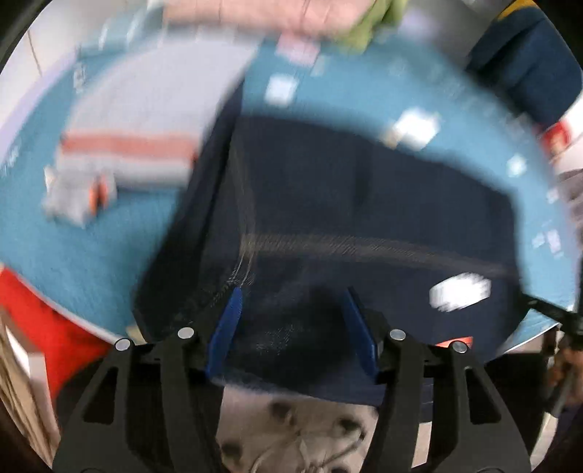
**What is the direct line distance between the spot at (278,194) and the spot at (163,202)?
(A) 9.2 inches (B) 4.5 inches**
B

**How far is the spot at (305,155) from where the picture was taken?
(A) 3.2 inches (B) 1.5 inches (C) 14.7 inches (D) 6.9 inches**
D

**How much extra depth does the spot at (457,110) have over the spot at (324,334)?
(A) 18.9 inches (B) 9.4 inches**
B

**How far is the spot at (336,169) located from the spot at (305,155)?**
1.1 inches

**What's the straight distance from the spot at (457,110) over to the spot at (324,334)?
(A) 23.4 inches (B) 14.4 inches**
A

**Which one's further back, the spot at (336,169) or the spot at (347,86)?
(A) the spot at (347,86) (B) the spot at (336,169)**
A

**The spot at (278,194) — depth?
(A) 11.7 inches (B) 6.5 inches**
B

**How far into the scene is the spot at (163,202), counting from the camera?
(A) 1.9 inches (B) 7.4 inches (C) 3.7 inches**
B

